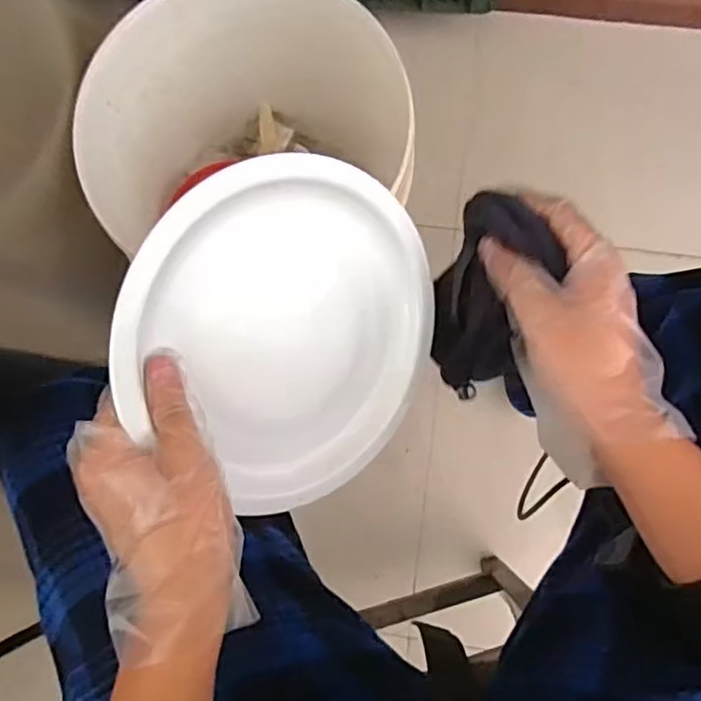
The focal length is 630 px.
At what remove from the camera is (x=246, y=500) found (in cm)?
32.0

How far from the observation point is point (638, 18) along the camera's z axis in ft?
3.130

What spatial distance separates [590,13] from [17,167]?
85.4 cm

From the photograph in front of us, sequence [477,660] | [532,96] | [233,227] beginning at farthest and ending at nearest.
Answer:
[532,96] > [477,660] > [233,227]

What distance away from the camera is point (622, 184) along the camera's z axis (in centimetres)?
107.2

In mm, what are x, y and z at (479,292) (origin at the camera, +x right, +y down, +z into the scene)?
(68, -31, 334)

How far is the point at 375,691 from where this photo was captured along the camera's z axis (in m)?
0.404

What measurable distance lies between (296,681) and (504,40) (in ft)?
3.170

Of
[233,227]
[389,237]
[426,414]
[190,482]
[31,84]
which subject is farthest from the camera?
[426,414]

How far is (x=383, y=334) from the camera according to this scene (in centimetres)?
34.7

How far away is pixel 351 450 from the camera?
1.153 ft

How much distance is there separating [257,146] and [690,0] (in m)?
0.675

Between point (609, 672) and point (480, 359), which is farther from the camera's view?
point (609, 672)

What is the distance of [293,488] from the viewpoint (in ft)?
1.100

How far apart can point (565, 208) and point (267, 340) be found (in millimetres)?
163

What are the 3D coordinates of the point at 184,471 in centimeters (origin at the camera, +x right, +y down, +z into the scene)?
(-6.7, 4.9, 25.7)

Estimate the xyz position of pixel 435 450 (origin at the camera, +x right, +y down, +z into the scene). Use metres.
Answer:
(0.121, 0.143, 0.904)

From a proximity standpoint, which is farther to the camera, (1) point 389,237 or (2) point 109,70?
(2) point 109,70

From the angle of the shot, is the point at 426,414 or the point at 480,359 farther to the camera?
the point at 426,414

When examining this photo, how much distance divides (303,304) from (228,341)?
0.146 feet

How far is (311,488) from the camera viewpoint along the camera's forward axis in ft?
1.121

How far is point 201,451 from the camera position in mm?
267

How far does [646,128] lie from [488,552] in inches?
28.10
